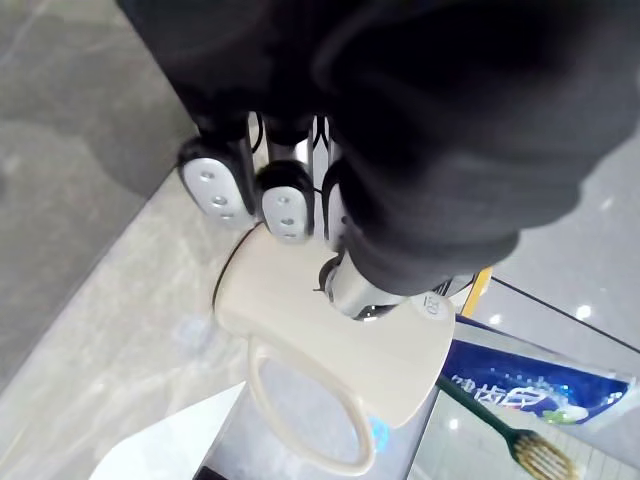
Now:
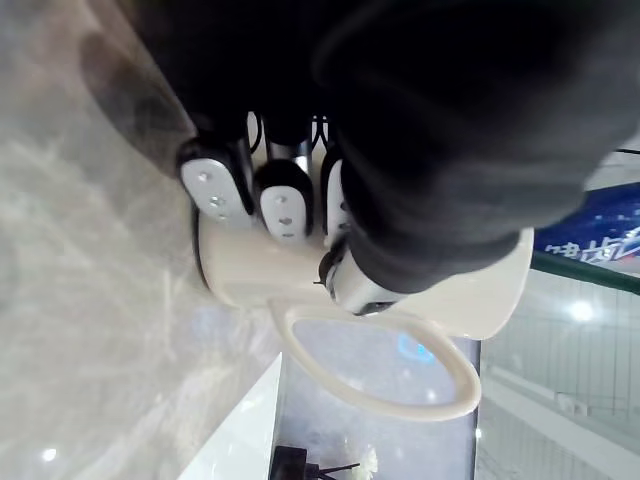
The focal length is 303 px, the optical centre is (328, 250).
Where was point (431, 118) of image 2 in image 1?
on the gripper
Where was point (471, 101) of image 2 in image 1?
on the gripper
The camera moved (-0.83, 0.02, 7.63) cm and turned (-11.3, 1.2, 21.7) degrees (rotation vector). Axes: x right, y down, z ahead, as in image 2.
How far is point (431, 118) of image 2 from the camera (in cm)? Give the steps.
In image 1: it moves with the camera, so can't triangulate
Depth ≈ 5.1 cm
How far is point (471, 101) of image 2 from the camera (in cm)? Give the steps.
In image 1: it moves with the camera, so can't triangulate
Depth ≈ 4.5 cm
